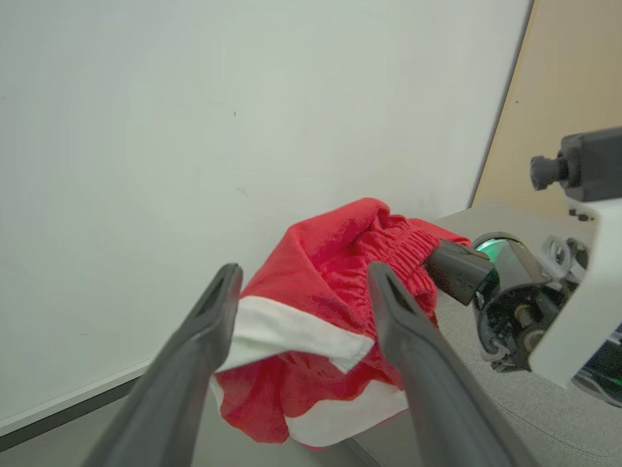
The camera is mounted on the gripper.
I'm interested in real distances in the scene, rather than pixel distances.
<question>What is the Euclidean distance between point column 506, row 124 and point column 356, row 140?</question>
<answer>33.1 inches</answer>
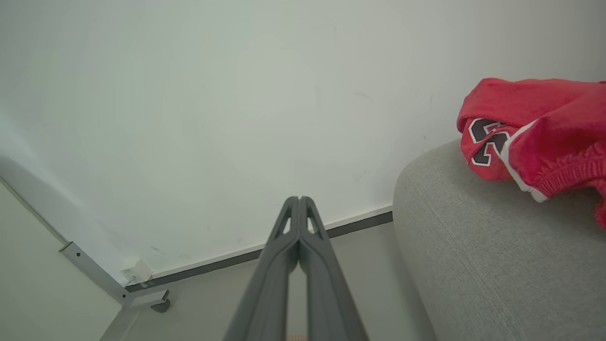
<question>What is the Euclidean distance between point column 81, row 299 and point column 349, row 125?</question>
<answer>39.3 inches</answer>
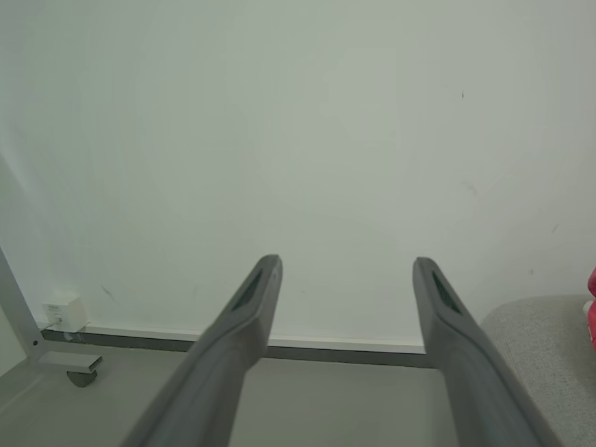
<question>What is the Euclidean distance between point column 110, row 83 and point column 451, row 80?</question>
<answer>25.8 inches</answer>
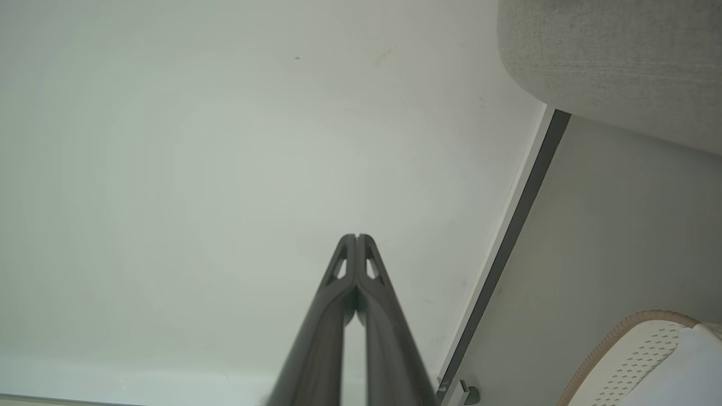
<question>What is the Euclidean distance between point column 293, row 107 and point column 189, row 194?</question>
<answer>12.5 inches</answer>
